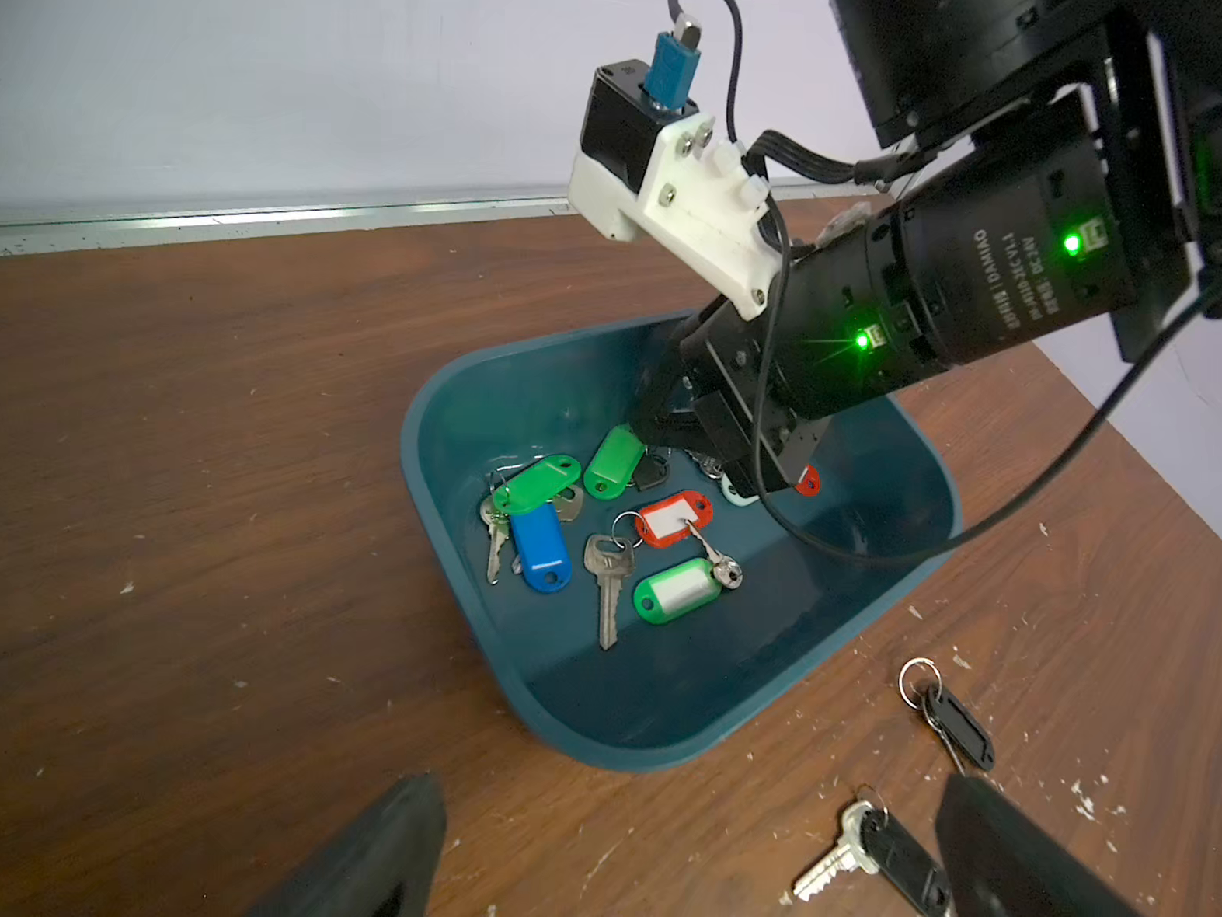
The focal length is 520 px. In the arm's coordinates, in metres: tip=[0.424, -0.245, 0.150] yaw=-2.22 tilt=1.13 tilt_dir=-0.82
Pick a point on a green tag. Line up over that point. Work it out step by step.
Green tag: at (617, 459)
Spot straight below the gripper: (562, 843)
Gap right in the image ~ 0.006 m
Gap up in the image ~ 0.160 m
Image right, in the arm's axes = (cos(yaw), sin(yaw)) = (cos(-2.22), sin(-2.22)) = (-0.605, -0.797)
Image up, in the arm's axes = (-sin(yaw), cos(yaw)) = (0.797, -0.605)
Move = gap right * image right + gap up * image up = 0.006 * (-0.605, -0.797) + 0.160 * (0.797, -0.605) = (0.124, -0.102) m
New position = tip + move = (0.424, -0.245) + (0.124, -0.102) = (0.548, -0.347) m
Length of the move = sqrt(0.124**2 + (-0.102)**2) = 0.161 m
Lined up to begin with (within 0.02 m)? 0.161 >= 0.02, so no
